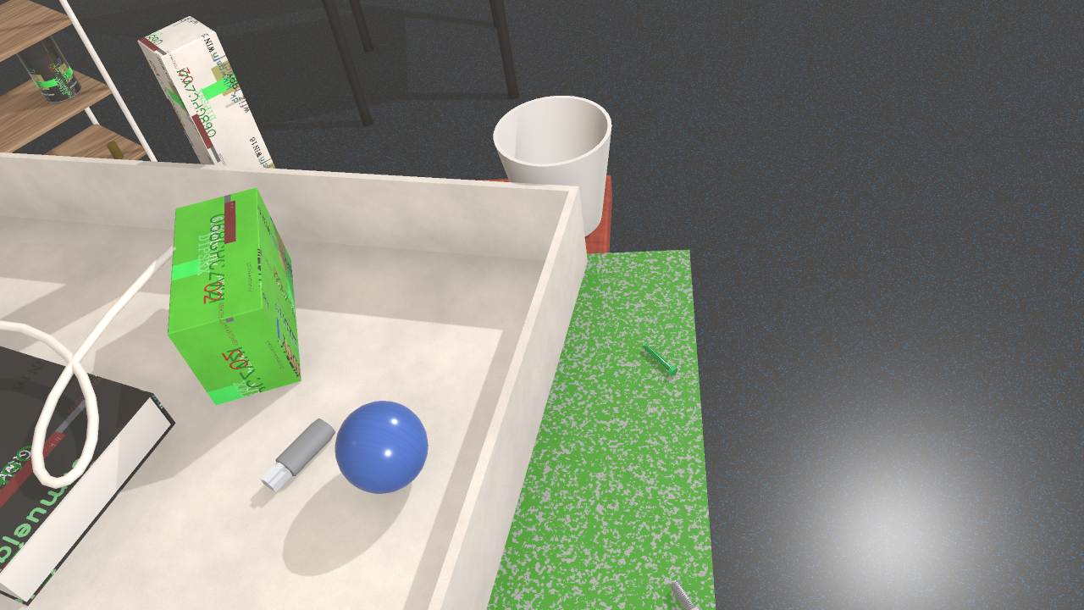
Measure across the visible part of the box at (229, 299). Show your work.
Physical size ≈ 15.4 cm
Edges: (221, 197), (238, 398)
Size in pixels = √((238 - 221)² + (398 - 197)²) = 202 px
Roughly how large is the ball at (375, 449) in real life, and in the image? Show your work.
Physical size ≈ 5.4 cm
Edges: (340, 467), (423, 426)
Size in pixels = √((423 - 340)² + (467 - 426)²) = 93 px
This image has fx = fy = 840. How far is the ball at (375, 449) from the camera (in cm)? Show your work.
Distance from the camera = focal length · physical size / size in pixels = 840 · 5.4 / 93 = 48.8 cm
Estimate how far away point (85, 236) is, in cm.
74.9
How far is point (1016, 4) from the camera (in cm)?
215.0
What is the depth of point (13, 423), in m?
0.56
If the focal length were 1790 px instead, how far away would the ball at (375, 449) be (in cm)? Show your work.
Distance from the camera = focal length · physical size / size in pixels = 1790 · 5.4 / 93 = 103.9 cm
